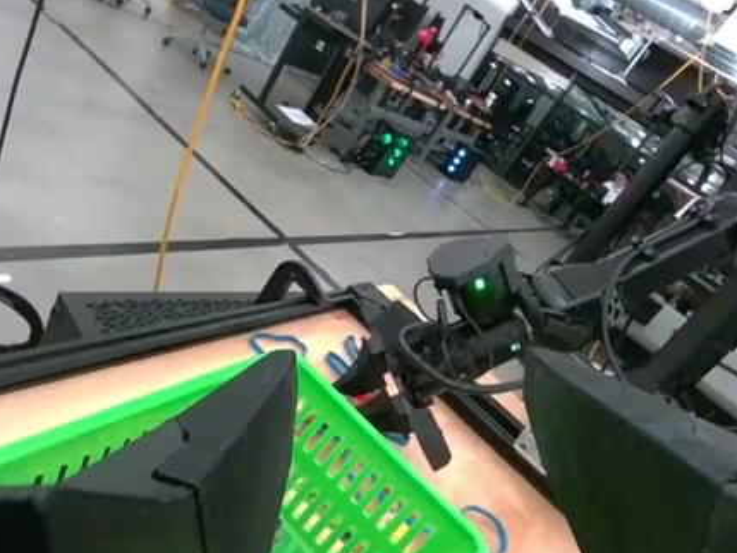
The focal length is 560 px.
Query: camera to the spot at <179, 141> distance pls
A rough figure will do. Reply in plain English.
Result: The camera sees the spot at <179, 141> at a depth of 324 centimeters.
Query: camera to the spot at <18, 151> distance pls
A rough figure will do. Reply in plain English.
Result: The camera sees the spot at <18, 151> at a depth of 224 centimeters.
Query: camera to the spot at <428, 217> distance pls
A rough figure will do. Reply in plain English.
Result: The camera sees the spot at <428, 217> at a depth of 477 centimeters.
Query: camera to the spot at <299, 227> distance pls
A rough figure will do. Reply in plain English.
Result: The camera sees the spot at <299, 227> at a depth of 319 centimeters.
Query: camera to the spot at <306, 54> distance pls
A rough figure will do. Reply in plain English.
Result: The camera sees the spot at <306, 54> at a depth of 449 centimeters.
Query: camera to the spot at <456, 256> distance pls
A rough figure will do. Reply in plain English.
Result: The camera sees the spot at <456, 256> at a depth of 51 centimeters.
